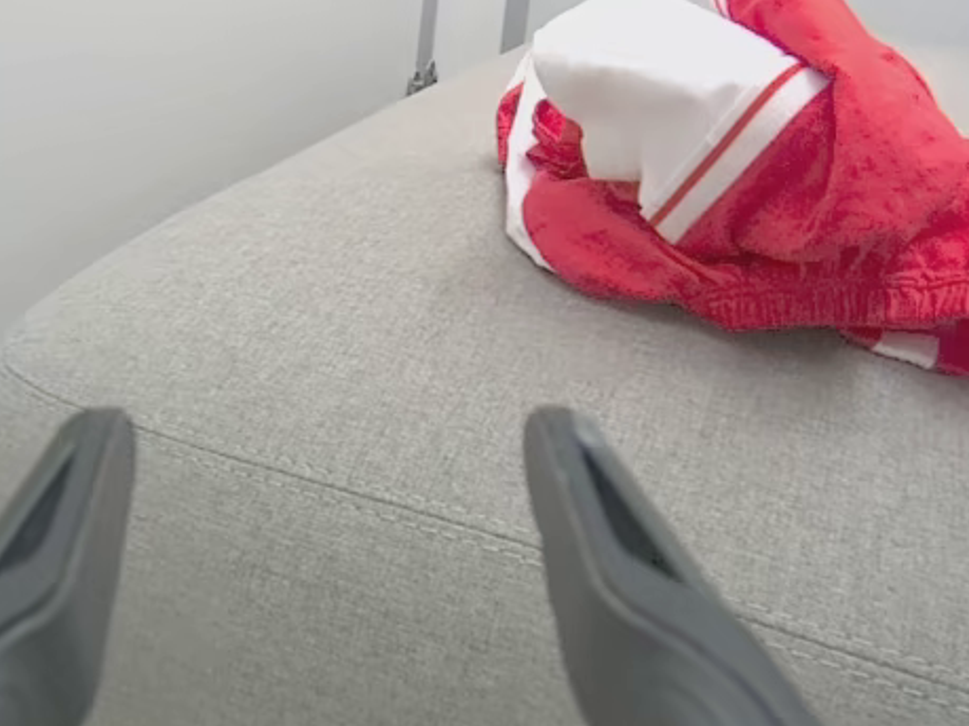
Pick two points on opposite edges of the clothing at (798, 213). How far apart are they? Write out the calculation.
Physical span ≈ 10.1 cm
Opposite edges: (715, 324), (911, 64)
Apparent span = √((911 - 715)² + (324 - 64)²) = 326 px
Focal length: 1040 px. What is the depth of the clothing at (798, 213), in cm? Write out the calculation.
Distance from the camera = focal length × physical span / apparent span = 1040 × 10.1 / 326 = 32.2 cm
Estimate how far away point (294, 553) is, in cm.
32.0
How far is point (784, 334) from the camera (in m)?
0.359
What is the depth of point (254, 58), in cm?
103.4
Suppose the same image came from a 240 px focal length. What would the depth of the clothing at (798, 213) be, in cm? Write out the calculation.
Distance from the camera = focal length × physical span / apparent span = 240 × 10.1 / 326 = 7.4 cm
